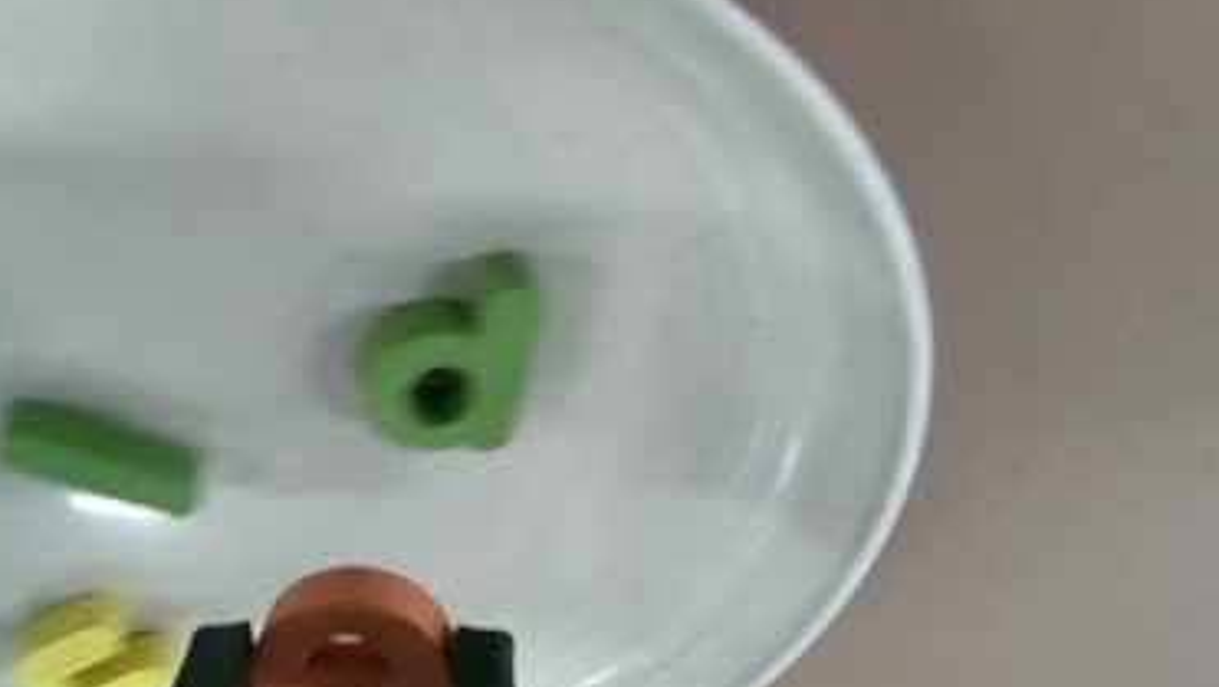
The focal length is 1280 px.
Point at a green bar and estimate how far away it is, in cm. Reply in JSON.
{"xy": [100, 455], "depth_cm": 19.3}
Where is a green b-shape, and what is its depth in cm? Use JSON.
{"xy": [455, 356], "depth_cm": 18.5}
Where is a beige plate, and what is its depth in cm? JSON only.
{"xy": [698, 106], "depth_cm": 16.5}
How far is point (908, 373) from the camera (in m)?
0.18
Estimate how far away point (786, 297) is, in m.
0.18
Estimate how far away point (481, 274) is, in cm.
18.4
